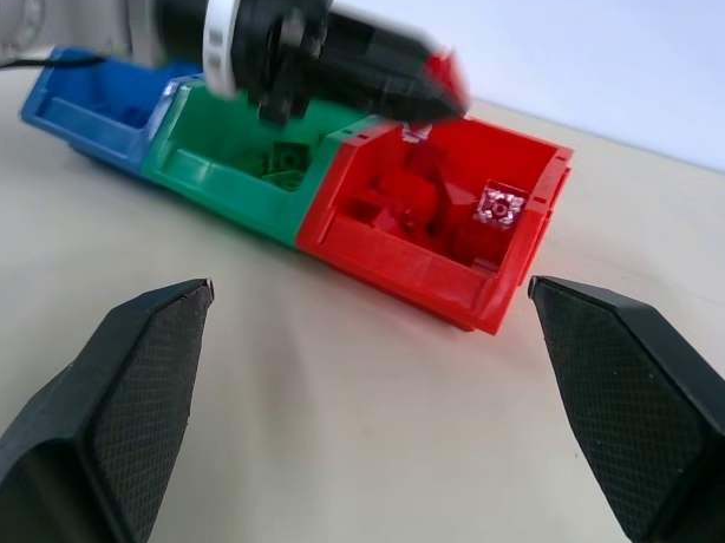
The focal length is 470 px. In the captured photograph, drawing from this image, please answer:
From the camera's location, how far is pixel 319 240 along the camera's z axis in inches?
10.30

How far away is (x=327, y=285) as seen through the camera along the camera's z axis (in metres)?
0.281

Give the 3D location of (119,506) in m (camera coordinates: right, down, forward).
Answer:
(-0.032, 0.032, 0.061)

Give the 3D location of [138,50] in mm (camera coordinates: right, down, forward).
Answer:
(-104, -103, 212)

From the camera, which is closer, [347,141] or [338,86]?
[338,86]

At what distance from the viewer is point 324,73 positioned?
0.204 metres

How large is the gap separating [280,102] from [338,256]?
8.7cm

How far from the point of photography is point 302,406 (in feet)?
0.676

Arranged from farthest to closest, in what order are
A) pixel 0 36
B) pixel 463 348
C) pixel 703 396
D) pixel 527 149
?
1. pixel 527 149
2. pixel 463 348
3. pixel 0 36
4. pixel 703 396

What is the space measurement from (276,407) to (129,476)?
14.4 centimetres

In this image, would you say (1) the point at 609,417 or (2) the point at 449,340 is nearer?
(1) the point at 609,417

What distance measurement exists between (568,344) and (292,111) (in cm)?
19.5

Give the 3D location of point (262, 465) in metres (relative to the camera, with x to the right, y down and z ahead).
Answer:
(-0.039, 0.075, 0.180)

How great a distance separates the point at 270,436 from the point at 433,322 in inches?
4.52

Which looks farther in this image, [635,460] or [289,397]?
[289,397]

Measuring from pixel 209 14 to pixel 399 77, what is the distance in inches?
3.32

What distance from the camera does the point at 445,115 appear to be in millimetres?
222

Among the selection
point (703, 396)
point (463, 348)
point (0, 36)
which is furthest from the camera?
point (463, 348)

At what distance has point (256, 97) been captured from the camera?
0.724 feet

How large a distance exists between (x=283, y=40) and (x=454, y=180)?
202 mm

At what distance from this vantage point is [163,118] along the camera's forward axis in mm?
295

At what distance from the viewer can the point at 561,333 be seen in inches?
3.59

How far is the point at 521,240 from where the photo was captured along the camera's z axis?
23.8 centimetres
